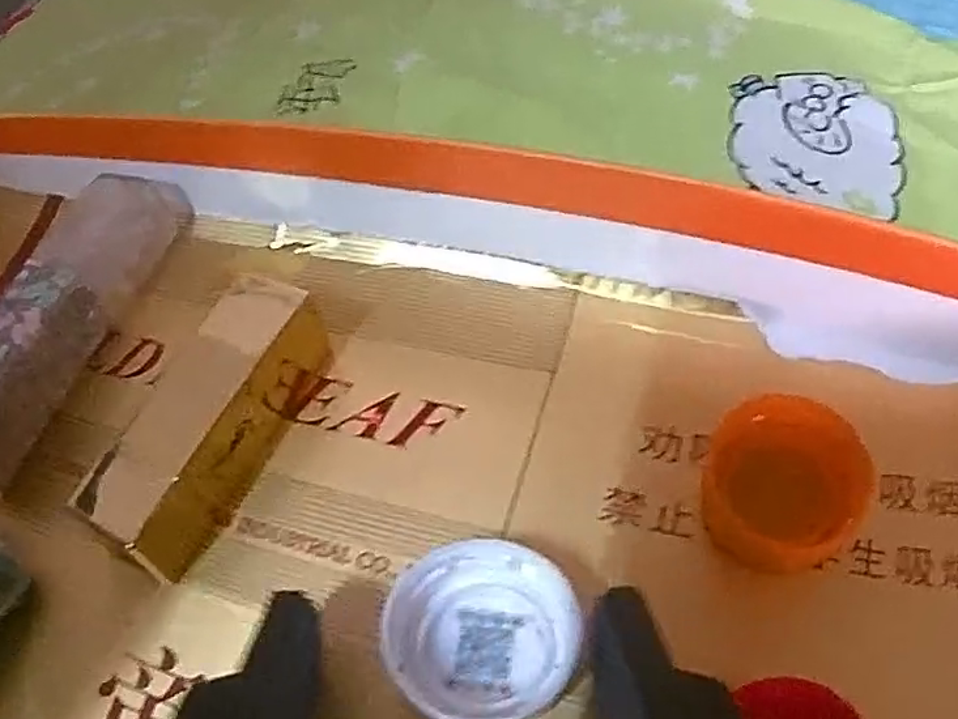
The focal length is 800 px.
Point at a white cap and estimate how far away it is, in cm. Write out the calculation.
Location: (481, 633)
Edge pixels: (393, 678), (570, 589)
Span in the image = √((570 − 393)² + (678 − 589)²) = 198 px
Actual span ≈ 3.1 cm
Distance = focal length × actual span / span in the image = 800 × 3.1 / 198 = 12.5 cm
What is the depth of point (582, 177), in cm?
14.8
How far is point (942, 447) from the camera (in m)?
0.14
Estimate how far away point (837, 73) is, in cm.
21.1
